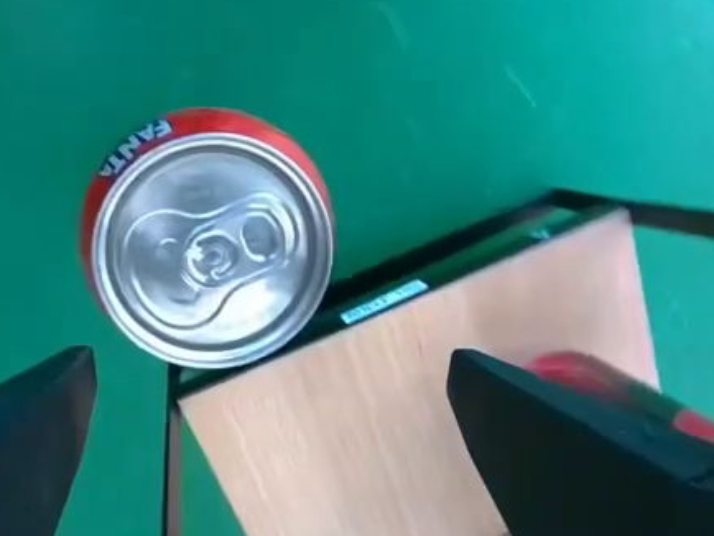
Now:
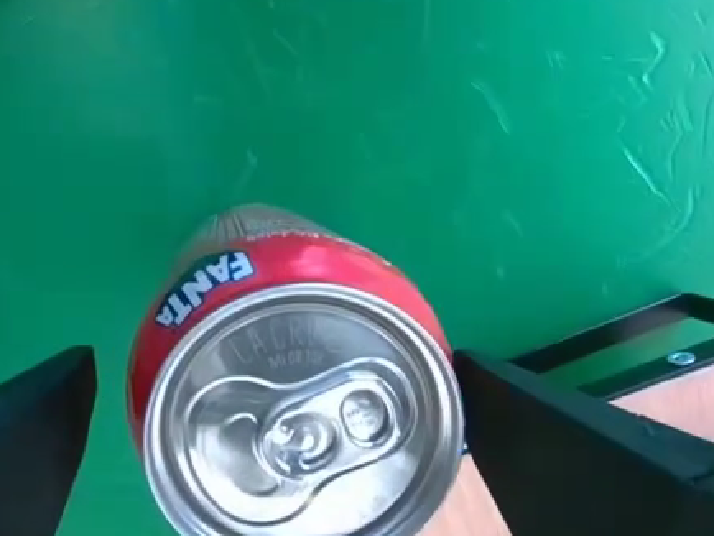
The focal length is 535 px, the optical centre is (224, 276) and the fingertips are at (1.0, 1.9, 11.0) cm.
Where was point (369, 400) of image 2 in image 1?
[262, 224]
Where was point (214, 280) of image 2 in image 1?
[142, 139]
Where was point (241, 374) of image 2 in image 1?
[165, 208]
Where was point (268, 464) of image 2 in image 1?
[189, 277]
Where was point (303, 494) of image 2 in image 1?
[216, 300]
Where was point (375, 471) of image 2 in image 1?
[270, 280]
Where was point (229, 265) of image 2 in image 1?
[154, 129]
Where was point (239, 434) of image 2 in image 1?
[165, 255]
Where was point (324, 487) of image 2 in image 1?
[232, 295]
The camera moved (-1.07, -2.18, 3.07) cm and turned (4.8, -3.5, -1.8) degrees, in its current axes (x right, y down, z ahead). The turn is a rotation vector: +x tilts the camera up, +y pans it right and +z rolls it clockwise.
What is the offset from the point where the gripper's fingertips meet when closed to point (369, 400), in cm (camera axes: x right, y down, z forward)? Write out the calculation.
In image 1: (262, 224)
Lens distortion: small
Corrected for the turn = (262, 224) rotated by (-4.8, 3.5, 1.8) degrees = (296, 271)
Parallax in y = 271 - 400 = -129 px
Pixels from centre = 271 - 276 = -5 px
Depth = (focal length × move down - pixels from centre × move ahead) / parallax = (535 × (-2.18) - (-5) × 3.07) / (-129) = (-1166.3 - (-15.35)) / (-129) = -1150.95 / (-129) = 8.9 cm
Right of the camera = (x - centre x) × depth / focal length = (369 - 224) × 8.9 / 535 = 2.4 cm
Down from the camera = (y - centre y) × depth / focal length = (400 - 276) × 8.9 / 535 = 2.1 cm
Offset = (right, down, depth) - fingertips = (2.4, 2.1, 8.9) - (1.0, 1.9, 11.0) = (1.4, 0.2, -2.1) cm
Between the fingers? yes
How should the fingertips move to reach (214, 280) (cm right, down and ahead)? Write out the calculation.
In image 1: (142, 139)
Lens distortion: small
Corrected for the turn = (142, 139) rotated by (-4.8, 3.5, 1.8) degrees = (180, 185)
Parallax in y = 185 - 280 = -95 px
Pixels from centre = 185 - 276 = -91 px
Depth = (focal length × move down - pixels from centre × move ahead) / parallax = (535 × (-2.18) - (-91) × 3.07) / (-95) = (-1166.3 - (-279.37)) / (-95) = -886.93 / (-95) = 9.3 cm
Right of the camera = (x - centre x) × depth / focal length = (214 - 224) × 9.3 / 535 = -0.2 cm
Down from the camera = (y - centre y) × depth / focal length = (280 - 276) × 9.3 / 535 = 0.1 cm
Offset = (right, down, depth) - fingertips = (-0.2, 0.1, 9.3) - (1.0, 1.9, 11.0) = (-1.2, -1.8, -1.7) cm
Between the fingers? no
